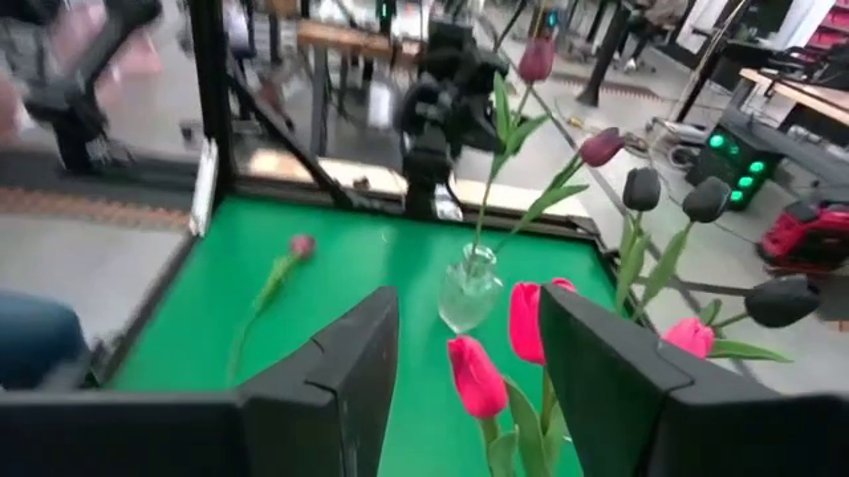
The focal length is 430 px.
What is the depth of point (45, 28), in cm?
64.7
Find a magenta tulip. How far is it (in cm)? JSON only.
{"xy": [687, 335], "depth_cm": 25.0}
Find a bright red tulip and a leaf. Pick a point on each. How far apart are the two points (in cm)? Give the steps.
Bright red tulip: at (479, 382), depth ~ 22.1 cm
Leaf: at (726, 349), depth ~ 36.4 cm
Offset in the image plane ~ 23.1 cm
Depth offset = 36.4 - 22.1 = 14.3 cm
Total distance = sqrt(offset in the image plane**2 + depth offset**2) = sqrt(23.1**2 + 14.3**2) = 27.2 cm
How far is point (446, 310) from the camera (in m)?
0.625
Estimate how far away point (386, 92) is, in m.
3.215
